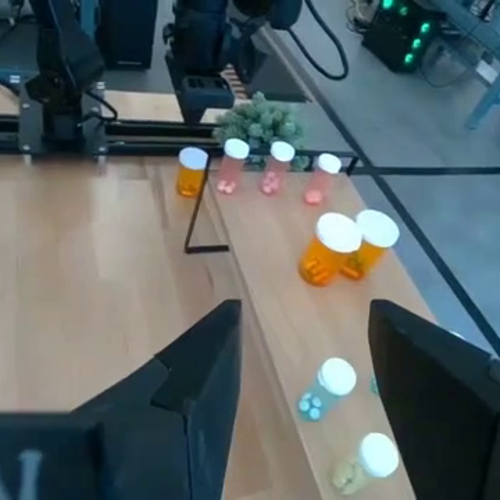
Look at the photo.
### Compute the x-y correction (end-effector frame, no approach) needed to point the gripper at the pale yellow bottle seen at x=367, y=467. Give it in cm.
Right: 6.2 cm, then down: 18.7 cm.

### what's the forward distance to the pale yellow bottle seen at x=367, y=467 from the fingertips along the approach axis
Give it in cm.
13.2 cm.

